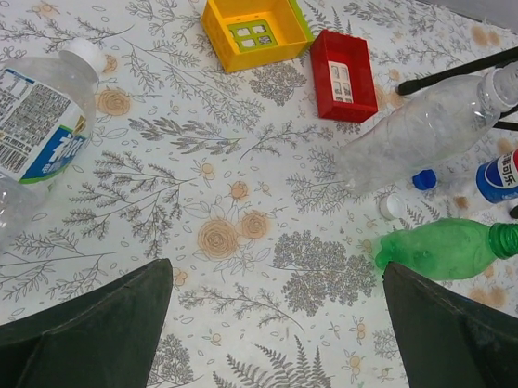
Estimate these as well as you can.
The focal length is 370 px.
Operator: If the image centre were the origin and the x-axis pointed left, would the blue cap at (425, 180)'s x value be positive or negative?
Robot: negative
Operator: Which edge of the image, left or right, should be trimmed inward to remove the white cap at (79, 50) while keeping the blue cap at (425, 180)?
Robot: left
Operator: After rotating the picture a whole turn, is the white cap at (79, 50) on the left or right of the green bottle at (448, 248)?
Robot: left
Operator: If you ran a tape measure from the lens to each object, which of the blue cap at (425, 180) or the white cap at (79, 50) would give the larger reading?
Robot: the blue cap
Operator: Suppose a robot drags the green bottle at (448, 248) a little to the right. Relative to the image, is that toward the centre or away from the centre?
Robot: away from the centre
